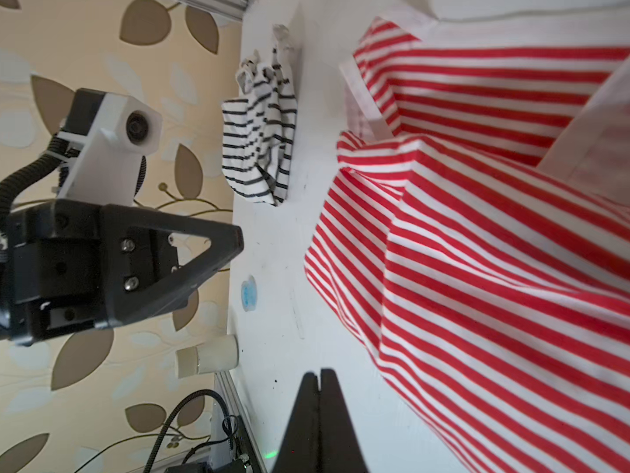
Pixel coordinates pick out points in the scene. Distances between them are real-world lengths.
Measured point to point, pixel (x=606, y=341) and pixel (x=439, y=339) are 6.2 centimeters apart.
Pixel (x=334, y=341) appears at a camera distance of 30.6 centimeters.
In camera coordinates, pixel (x=61, y=355) has a depth of 61.7 centimeters.
